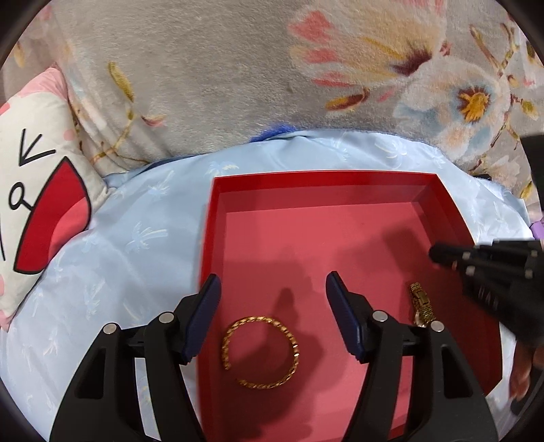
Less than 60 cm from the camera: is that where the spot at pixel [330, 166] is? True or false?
true
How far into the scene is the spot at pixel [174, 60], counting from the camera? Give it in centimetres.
16.7 cm
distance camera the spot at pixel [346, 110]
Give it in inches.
8.7 in
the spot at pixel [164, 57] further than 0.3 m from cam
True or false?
false
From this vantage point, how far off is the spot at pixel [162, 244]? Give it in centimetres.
19.8 cm
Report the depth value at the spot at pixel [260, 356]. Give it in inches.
5.3 in
